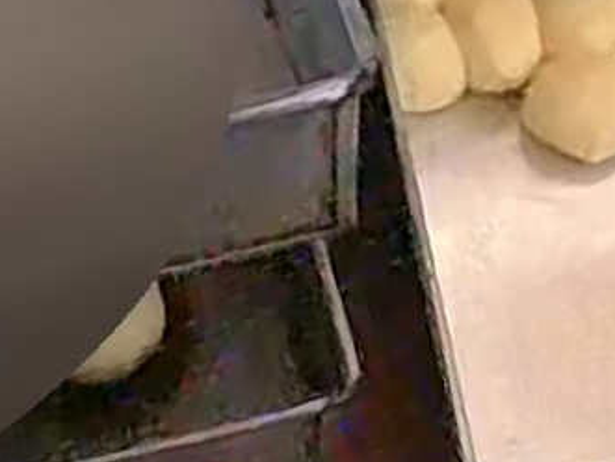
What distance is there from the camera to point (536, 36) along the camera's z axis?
56.0 centimetres

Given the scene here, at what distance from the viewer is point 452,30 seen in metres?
0.563

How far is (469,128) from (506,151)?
1.9cm

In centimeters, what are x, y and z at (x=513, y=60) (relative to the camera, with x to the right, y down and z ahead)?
(9.3, -7.7, 55.7)

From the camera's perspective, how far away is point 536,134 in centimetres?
54.7

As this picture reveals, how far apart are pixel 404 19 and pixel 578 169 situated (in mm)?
105

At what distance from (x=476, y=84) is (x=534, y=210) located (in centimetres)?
6.4

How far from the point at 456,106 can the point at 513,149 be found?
0.105 feet

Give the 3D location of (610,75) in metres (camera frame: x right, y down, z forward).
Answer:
(0.137, -0.070, 0.551)

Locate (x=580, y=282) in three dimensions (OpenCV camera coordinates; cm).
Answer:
(11.6, 2.2, 52.2)

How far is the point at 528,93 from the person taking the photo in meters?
0.552

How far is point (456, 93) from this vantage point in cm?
55.2

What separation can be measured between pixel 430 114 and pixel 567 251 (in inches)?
3.36

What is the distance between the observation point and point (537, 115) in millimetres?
549

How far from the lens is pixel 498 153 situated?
54.5 cm

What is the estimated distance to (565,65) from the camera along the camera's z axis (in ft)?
1.824

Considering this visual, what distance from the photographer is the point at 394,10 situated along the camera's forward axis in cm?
56.7
